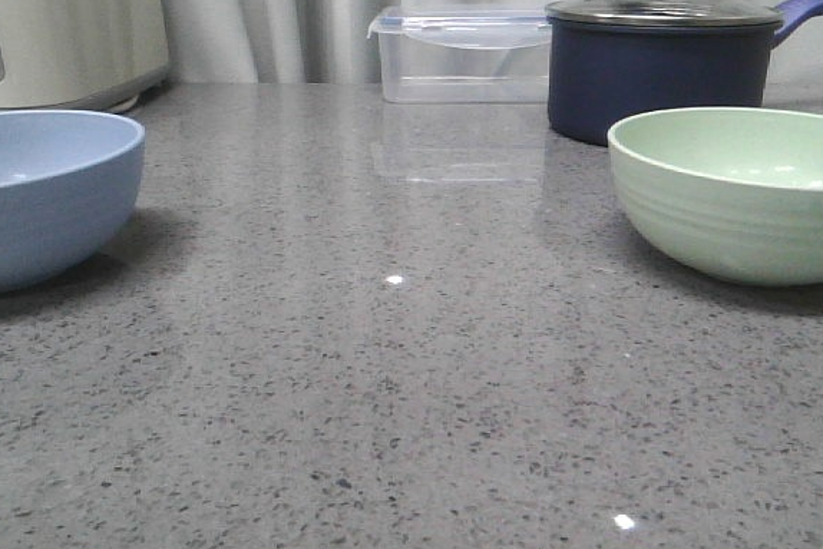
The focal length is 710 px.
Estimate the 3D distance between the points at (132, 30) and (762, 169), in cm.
51.1
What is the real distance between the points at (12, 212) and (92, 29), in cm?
34.5
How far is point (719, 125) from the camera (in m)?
0.37
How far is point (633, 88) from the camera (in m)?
0.48
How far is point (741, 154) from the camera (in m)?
0.37
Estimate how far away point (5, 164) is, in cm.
35.9
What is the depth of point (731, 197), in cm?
26.0
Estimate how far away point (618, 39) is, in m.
0.47
